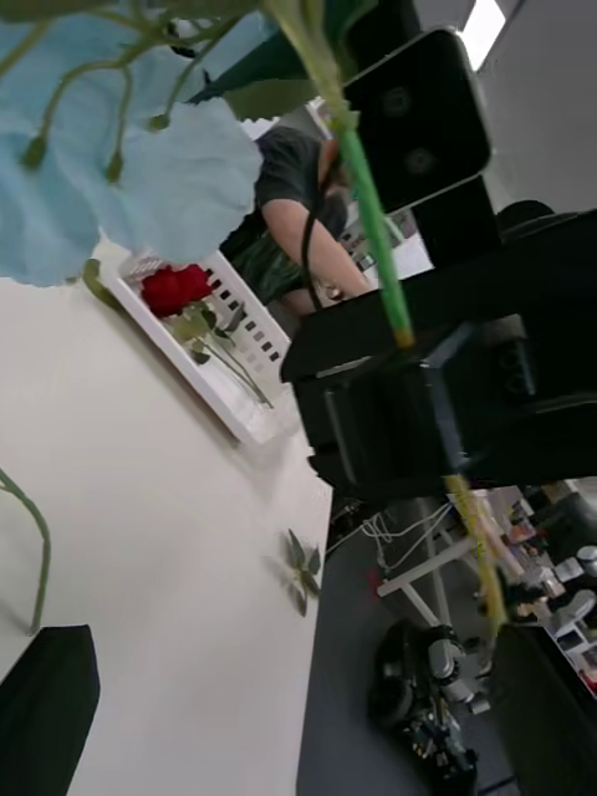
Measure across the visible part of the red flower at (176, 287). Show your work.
Physical size ≈ 6.8 cm
Edge pixels: (163, 267), (187, 305)
Size in pixels = √((187 - 163)² + (305 - 267)²) = 45 px
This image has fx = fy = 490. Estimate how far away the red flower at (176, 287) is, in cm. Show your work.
Depth = focal length × physical size / size in pixels = 490 × 6.8 / 45 = 74.0 cm
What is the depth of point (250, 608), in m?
0.55
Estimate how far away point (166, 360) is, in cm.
72.4
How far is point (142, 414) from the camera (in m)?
0.59
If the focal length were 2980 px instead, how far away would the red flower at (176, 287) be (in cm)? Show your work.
Depth = focal length × physical size / size in pixels = 2980 × 6.8 / 45 = 450.3 cm
